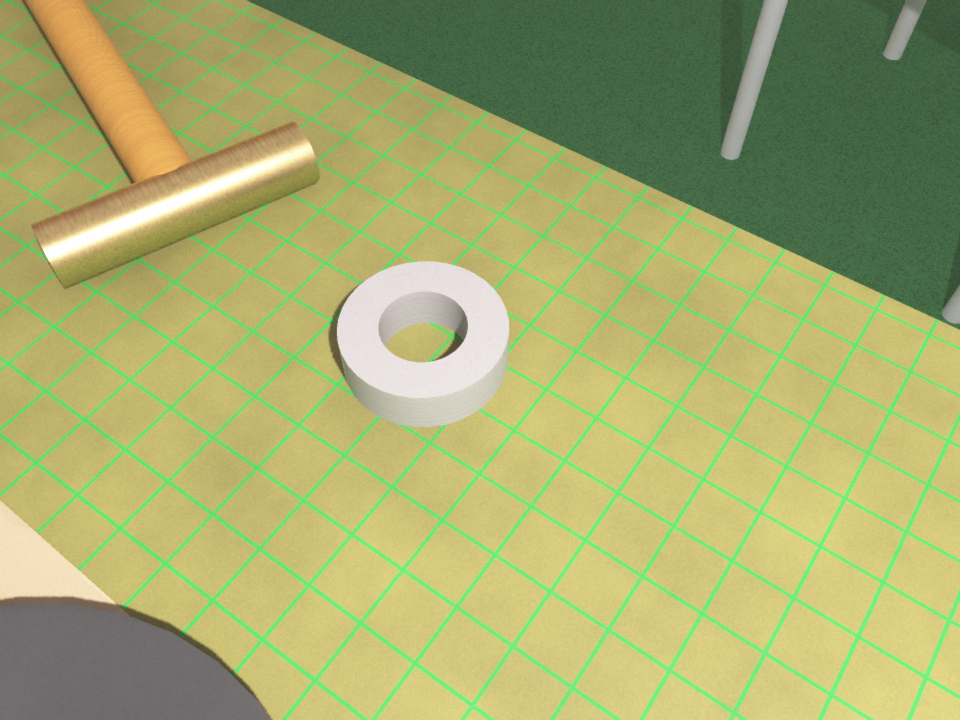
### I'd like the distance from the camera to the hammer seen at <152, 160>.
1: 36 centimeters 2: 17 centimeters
1

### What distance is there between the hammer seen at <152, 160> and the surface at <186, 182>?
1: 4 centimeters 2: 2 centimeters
2

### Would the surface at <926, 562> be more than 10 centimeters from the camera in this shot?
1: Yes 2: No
1

